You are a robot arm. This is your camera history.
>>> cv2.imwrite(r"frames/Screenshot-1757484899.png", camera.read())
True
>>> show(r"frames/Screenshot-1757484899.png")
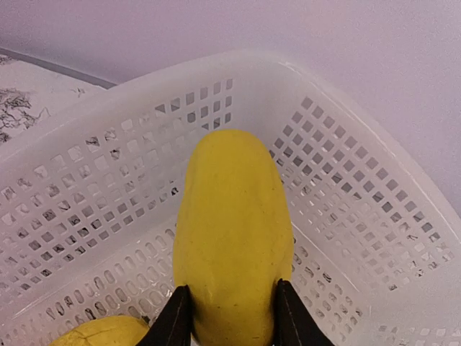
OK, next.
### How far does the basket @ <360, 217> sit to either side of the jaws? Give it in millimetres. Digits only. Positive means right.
103

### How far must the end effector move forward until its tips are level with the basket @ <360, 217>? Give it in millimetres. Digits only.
74

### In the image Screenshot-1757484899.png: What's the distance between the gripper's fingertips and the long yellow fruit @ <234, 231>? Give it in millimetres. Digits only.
31

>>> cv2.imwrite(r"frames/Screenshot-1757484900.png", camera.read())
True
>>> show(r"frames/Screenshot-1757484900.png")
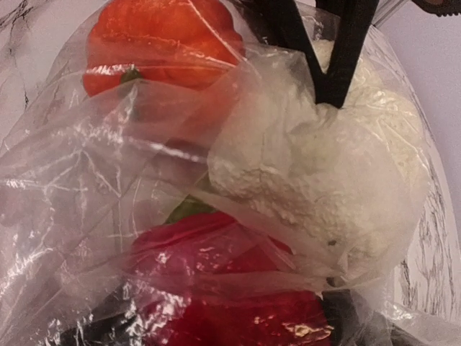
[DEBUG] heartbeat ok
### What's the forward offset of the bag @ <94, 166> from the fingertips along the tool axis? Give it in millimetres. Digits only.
36

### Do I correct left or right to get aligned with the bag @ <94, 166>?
left

